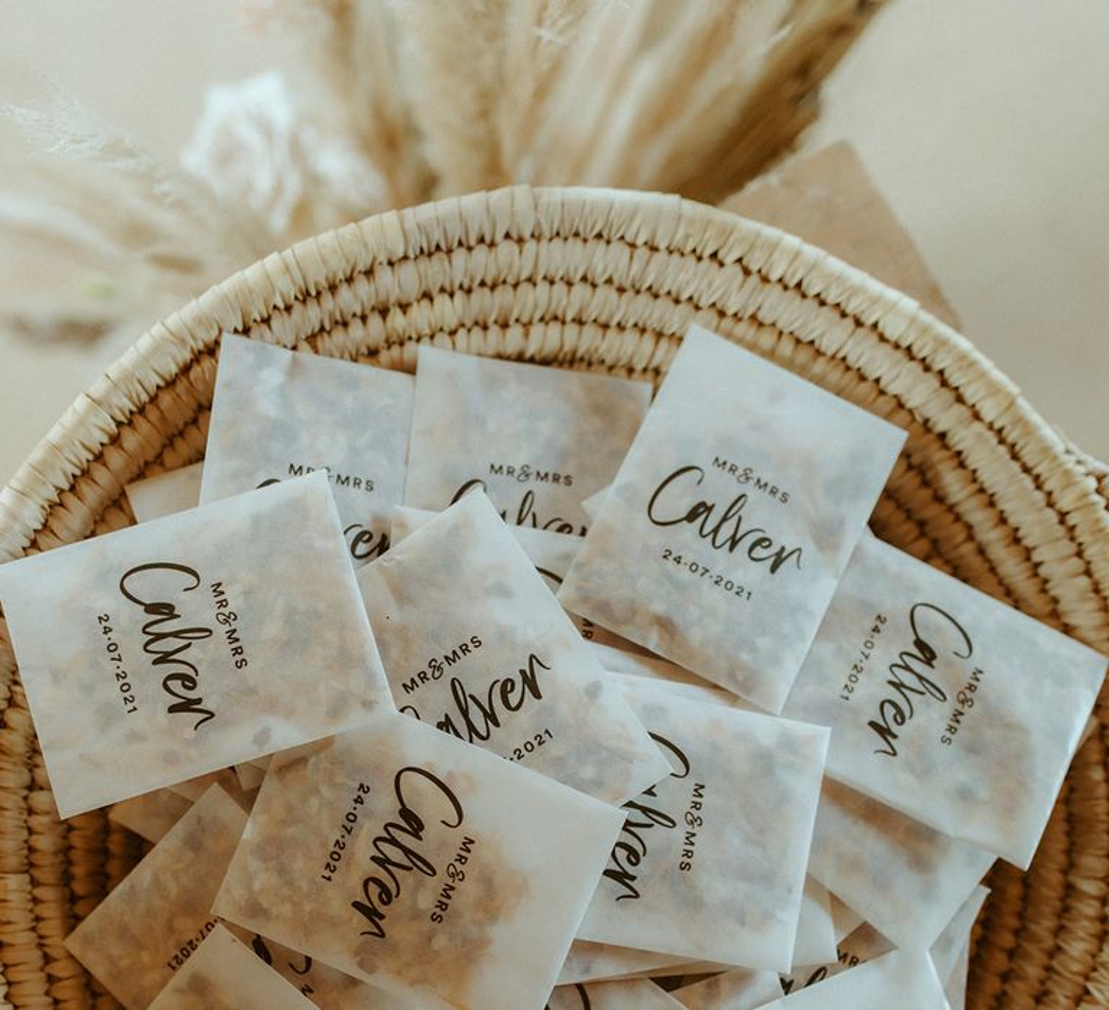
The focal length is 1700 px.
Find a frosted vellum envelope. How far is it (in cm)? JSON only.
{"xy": [732, 520], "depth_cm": 58.0}
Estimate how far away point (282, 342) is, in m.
0.575
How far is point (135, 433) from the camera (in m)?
0.568
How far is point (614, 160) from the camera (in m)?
0.625
